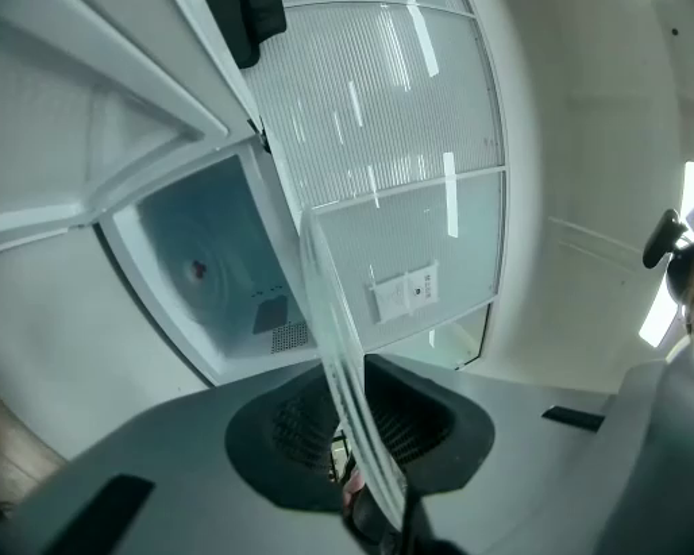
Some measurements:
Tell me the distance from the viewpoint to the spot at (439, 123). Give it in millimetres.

866 mm.

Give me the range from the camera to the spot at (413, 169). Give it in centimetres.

95.4 cm.

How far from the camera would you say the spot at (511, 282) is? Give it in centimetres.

162.7 cm.

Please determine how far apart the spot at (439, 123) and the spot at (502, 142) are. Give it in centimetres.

56.3 cm.

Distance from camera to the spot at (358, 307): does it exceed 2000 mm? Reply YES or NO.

NO.

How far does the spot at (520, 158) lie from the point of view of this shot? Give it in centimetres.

108.6 cm.

